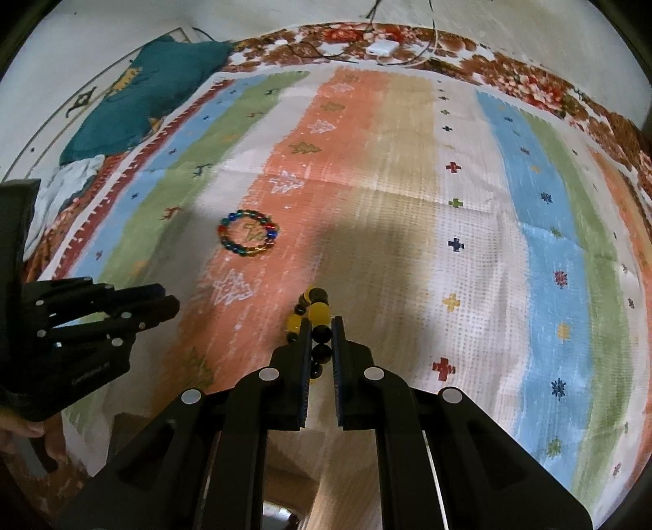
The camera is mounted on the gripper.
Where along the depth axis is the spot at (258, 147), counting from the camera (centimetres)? 31.8 cm
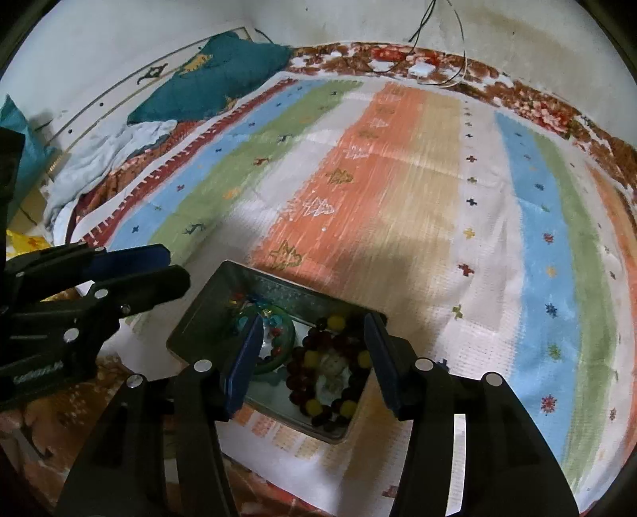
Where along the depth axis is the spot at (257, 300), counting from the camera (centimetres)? 22.8 cm
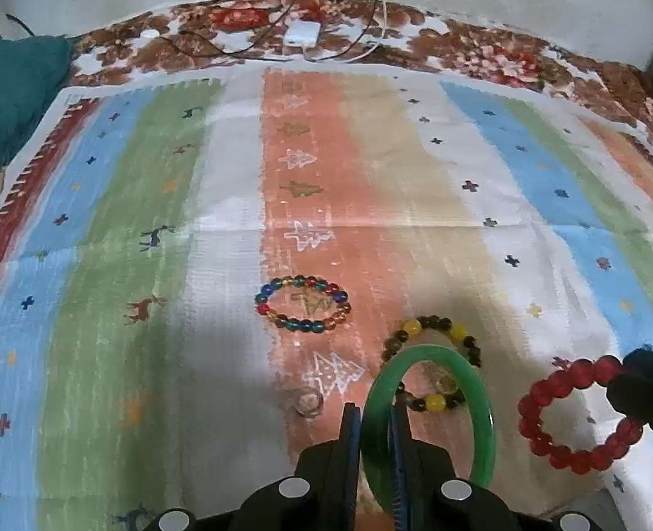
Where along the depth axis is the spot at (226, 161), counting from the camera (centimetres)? 42.0 cm
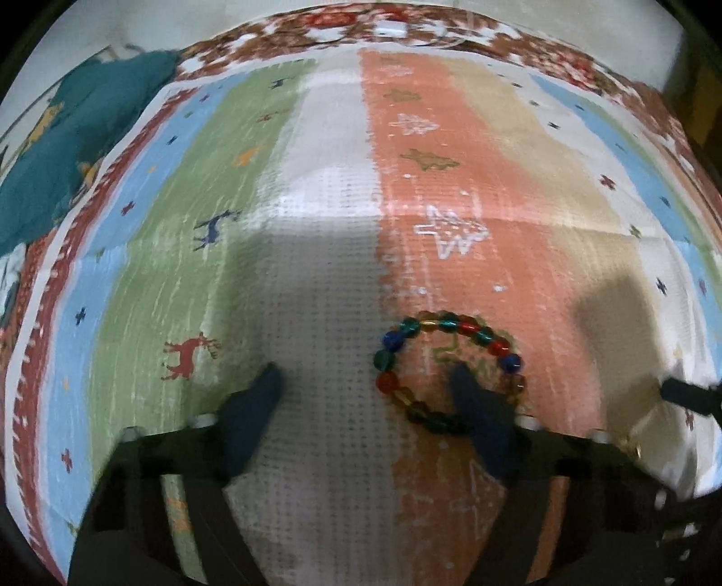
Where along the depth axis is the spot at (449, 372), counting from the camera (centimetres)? 11.3 cm
